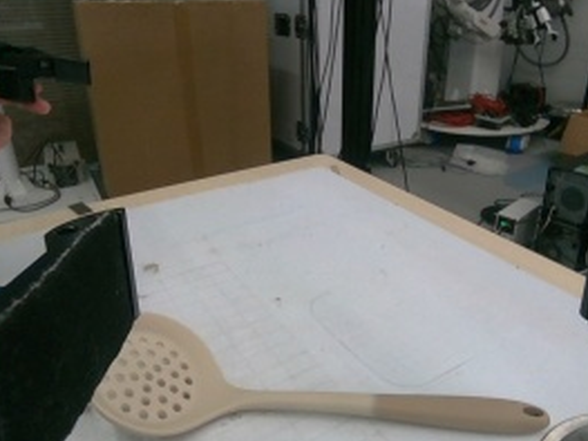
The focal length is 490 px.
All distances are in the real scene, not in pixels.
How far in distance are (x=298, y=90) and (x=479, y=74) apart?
1.430m

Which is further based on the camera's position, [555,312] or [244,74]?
[244,74]

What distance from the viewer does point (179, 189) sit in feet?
2.490

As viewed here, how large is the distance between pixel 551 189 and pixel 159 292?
1.554 metres

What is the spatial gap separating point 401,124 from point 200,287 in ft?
7.889

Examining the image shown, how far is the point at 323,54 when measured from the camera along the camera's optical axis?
1.751 metres

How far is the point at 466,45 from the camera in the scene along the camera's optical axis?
3034 millimetres

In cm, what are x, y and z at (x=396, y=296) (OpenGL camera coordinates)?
(10.2, -7.5, -48.0)

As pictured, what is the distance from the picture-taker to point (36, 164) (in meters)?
2.385

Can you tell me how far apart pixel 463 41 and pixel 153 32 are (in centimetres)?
205.5

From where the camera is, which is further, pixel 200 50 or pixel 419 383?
pixel 200 50

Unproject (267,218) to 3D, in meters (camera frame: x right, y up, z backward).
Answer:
(-0.035, 0.003, -0.648)

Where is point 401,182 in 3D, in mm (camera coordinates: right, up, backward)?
(556, 197, -2498)

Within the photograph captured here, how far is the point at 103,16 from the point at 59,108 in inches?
31.98

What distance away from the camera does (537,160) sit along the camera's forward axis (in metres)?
2.750

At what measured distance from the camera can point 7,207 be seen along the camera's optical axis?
2.085m

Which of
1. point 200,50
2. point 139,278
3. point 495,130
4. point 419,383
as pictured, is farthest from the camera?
point 495,130

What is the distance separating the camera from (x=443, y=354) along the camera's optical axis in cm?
40.4

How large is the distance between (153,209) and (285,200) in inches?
7.29

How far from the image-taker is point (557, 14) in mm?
2938

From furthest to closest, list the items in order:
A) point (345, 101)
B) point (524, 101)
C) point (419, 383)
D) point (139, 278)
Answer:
point (524, 101)
point (345, 101)
point (139, 278)
point (419, 383)

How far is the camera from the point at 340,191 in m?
0.726
